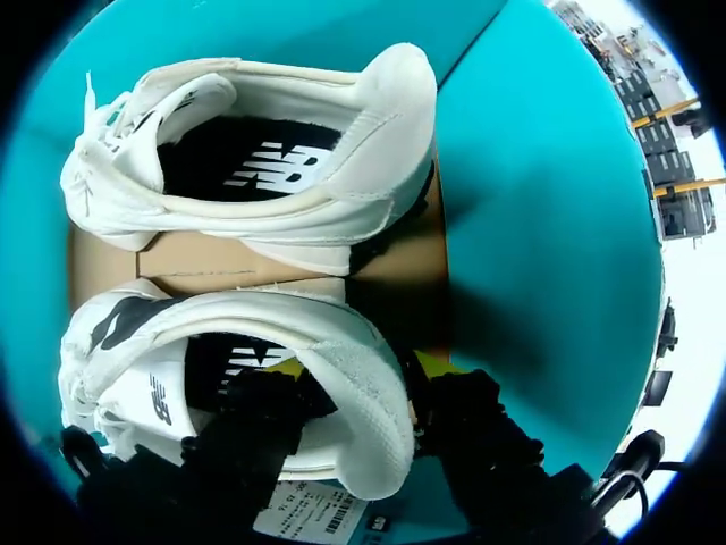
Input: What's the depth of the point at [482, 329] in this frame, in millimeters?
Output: About 129mm.
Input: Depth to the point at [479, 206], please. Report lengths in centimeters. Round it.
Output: About 12cm.
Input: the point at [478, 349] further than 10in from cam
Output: No.
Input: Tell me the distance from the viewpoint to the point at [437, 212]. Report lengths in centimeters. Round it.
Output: About 17cm.
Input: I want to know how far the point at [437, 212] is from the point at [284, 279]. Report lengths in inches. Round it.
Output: About 5in.
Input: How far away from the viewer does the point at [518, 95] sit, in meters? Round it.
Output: About 0.07m.
